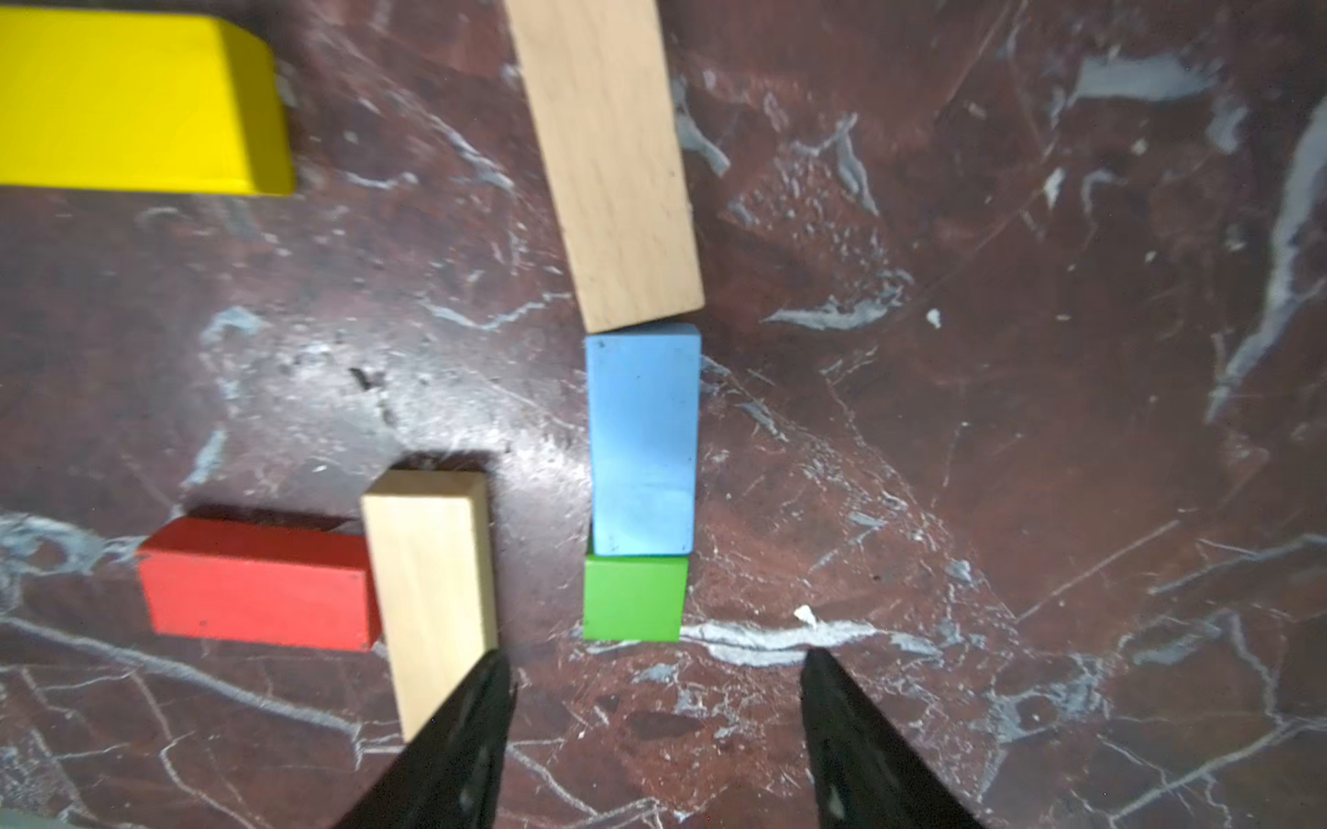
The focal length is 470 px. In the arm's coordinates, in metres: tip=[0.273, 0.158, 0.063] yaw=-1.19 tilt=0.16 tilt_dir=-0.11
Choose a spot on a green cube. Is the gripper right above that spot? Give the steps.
Green cube: pixel (633, 588)
Spot straight below the gripper: (645, 548)
Error right in the picture ≈ -0.003 m
Error up in the picture ≈ -0.014 m
Picture right, in the arm's axes = (cos(yaw), sin(yaw)) = (cos(-1.19), sin(-1.19)) = (0.372, -0.928)
Picture up, in the arm's axes = (-sin(yaw), cos(yaw)) = (0.928, 0.372)
Move = error right * picture right + error up * picture up = -0.003 * (0.372, -0.928) + (-0.014) * (0.928, 0.372) = (-0.014, -0.002) m
Target = tip + move = (0.273, 0.158) + (-0.014, -0.002) = (0.259, 0.156) m
Length of the move = sqrt((-0.014)^2 + (-0.002)^2) = 0.014 m
Lined up (within 0.02 m)? 0.014 < 0.02, so yes
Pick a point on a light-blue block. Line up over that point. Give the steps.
Light-blue block: pixel (643, 364)
Spot straight below the gripper: (645, 548)
Error right in the picture ≈ -0.001 m
Error up in the picture ≈ 0.051 m
Picture right, in the arm's axes = (cos(yaw), sin(yaw)) = (cos(-1.19), sin(-1.19)) = (0.372, -0.928)
Picture up, in the arm's axes = (-sin(yaw), cos(yaw)) = (0.928, 0.372)
Move = error right * picture right + error up * picture up = -0.001 * (0.372, -0.928) + 0.051 * (0.928, 0.372) = (0.047, 0.020) m
Target = tip + move = (0.273, 0.158) + (0.047, 0.020) = (0.320, 0.178) m
Length of the move = sqrt(0.047^2 + 0.020^2) = 0.051 m
Already lined up (within 0.02 m)? 0.051 >= 0.02, so no
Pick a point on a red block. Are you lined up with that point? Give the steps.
Red block: pixel (242, 582)
Spot straight below the gripper: (645, 548)
Error right in the picture ≈ -0.116 m
Error up in the picture ≈ -0.010 m
Picture right, in the arm's axes = (cos(yaw), sin(yaw)) = (cos(-1.19), sin(-1.19)) = (0.372, -0.928)
Picture up, in the arm's axes = (-sin(yaw), cos(yaw)) = (0.928, 0.372)
Move = error right * picture right + error up * picture up = -0.116 * (0.372, -0.928) + (-0.010) * (0.928, 0.372) = (-0.052, 0.104) m
Target = tip + move = (0.273, 0.158) + (-0.052, 0.104) = (0.221, 0.262) m
Length of the move = sqrt((-0.052)^2 + 0.104^2) = 0.116 m
Lined up (within 0.02 m)? 0.116 >= 0.02, so no
